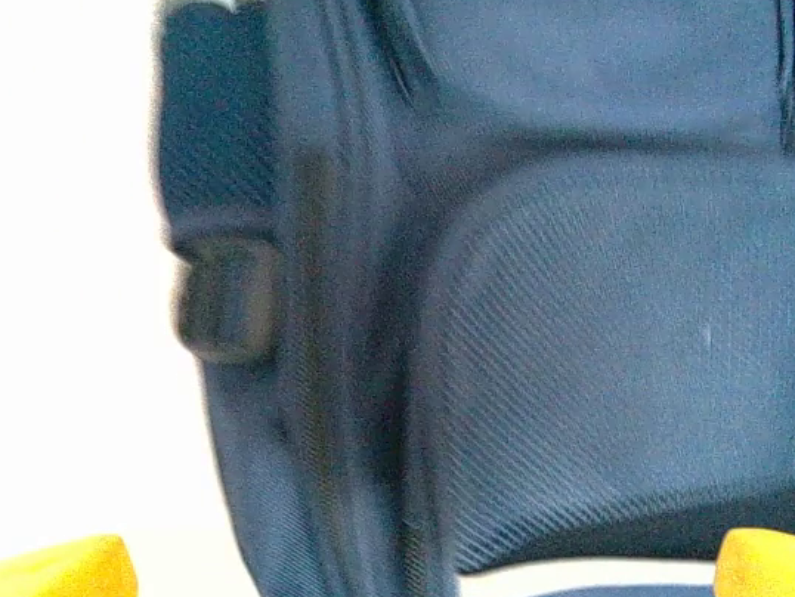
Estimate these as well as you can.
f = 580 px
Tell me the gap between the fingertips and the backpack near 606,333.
101 millimetres

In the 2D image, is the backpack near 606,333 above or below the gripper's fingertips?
above

